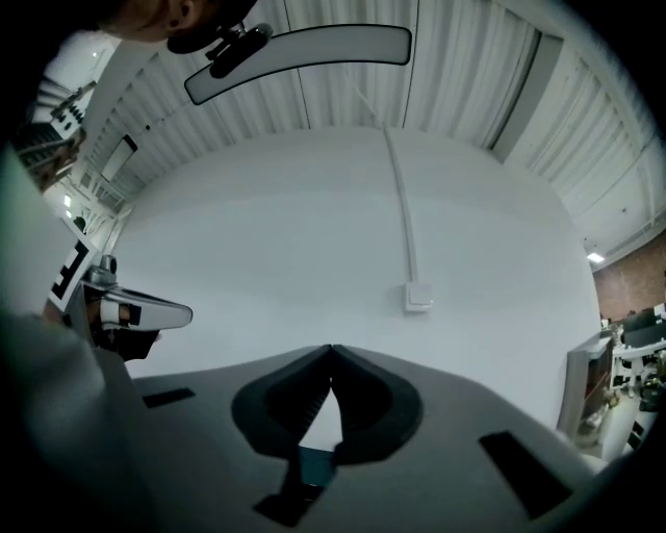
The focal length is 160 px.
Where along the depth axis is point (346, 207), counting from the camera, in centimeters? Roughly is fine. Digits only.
62
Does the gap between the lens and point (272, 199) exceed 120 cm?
No.
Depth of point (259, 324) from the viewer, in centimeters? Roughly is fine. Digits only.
47
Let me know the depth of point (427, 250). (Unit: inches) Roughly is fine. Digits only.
21
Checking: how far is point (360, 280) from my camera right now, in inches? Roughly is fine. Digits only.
20
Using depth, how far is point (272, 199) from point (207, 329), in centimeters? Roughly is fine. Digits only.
62
